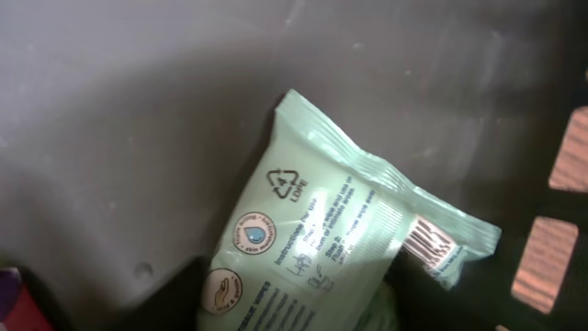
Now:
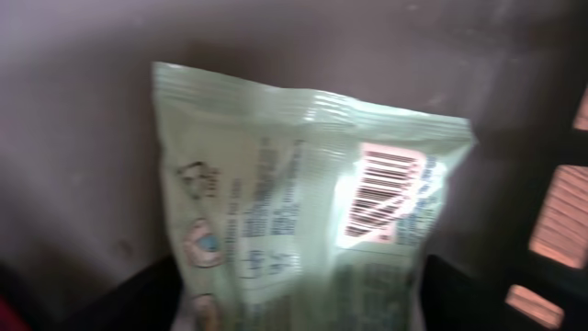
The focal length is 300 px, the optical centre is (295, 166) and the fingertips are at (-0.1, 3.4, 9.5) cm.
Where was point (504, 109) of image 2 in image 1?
[491, 163]
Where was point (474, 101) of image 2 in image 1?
[462, 154]
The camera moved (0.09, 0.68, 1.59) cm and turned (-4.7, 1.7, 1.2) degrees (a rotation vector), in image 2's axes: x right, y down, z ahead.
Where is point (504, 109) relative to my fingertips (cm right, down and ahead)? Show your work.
In image 1: (491, 163)
Lens distortion: small
With the camera's turn undone = (491, 163) rotated by (4.7, -1.7, -1.2) degrees = (479, 135)
Parallax in y = 135 − 109 = 26 px
Pixels from centre = 135 − 166 = -31 px
Depth = (focal length × move down − pixels from centre × move ahead) ÷ parallax = (300 × 0.68 − (-31) × 1.59) ÷ 26 = (204 − (-49.29)) ÷ 26 = 253.29 ÷ 26 = 9.7 cm
Right of the camera = (x − centre x) × depth ÷ focal length = (504 − 295) × 9.7 ÷ 300 = 6.8 cm
Down from the camera = (y − centre y) × depth ÷ focal length = (109 − 166) × 9.7 ÷ 300 = -1.8 cm
From the fingertips = (right, down, depth) − fingertips = (6.8, -1.8, 9.7) − (-0.1, 3.4, 9.5) = (6.9, -5.2, 0.2) cm
Between the fingers? no
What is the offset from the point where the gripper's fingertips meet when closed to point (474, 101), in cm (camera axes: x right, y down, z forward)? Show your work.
In image 1: (462, 154)
Lens distortion: small
With the camera's turn undone = (462, 154) rotated by (4.7, -1.7, -1.2) degrees = (451, 126)
Parallax in y = 126 − 101 = 25 px
Pixels from centre = 126 − 166 = -40 px
Depth = (focal length × move down − pixels from centre × move ahead) ÷ parallax = (300 × 0.68 − (-40) × 1.59) ÷ 25 = (204 − (-63.6)) ÷ 25 = 267.6 ÷ 25 = 10.7 cm
Right of the camera = (x − centre x) × depth ÷ focal length = (474 − 295) × 10.7 ÷ 300 = 6.4 cm
Down from the camera = (y − centre y) × depth ÷ focal length = (101 − 166) × 10.7 ÷ 300 = -2.3 cm
From the fingertips = (right, down, depth) − fingertips = (6.4, -2.3, 10.7) − (-0.1, 3.4, 9.5) = (6.5, -5.7, 1.2) cm
Between the fingers? no
